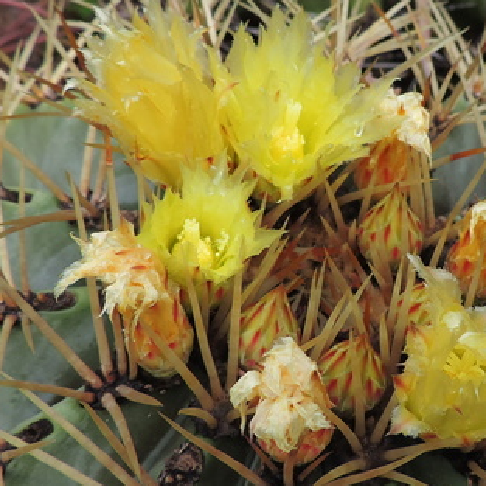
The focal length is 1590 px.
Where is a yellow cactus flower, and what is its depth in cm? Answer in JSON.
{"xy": [295, 107], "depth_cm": 36.0}
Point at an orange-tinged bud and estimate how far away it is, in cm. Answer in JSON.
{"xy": [135, 297], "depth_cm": 33.6}
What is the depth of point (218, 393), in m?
0.350
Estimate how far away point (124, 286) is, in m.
0.335
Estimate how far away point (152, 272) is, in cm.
33.9
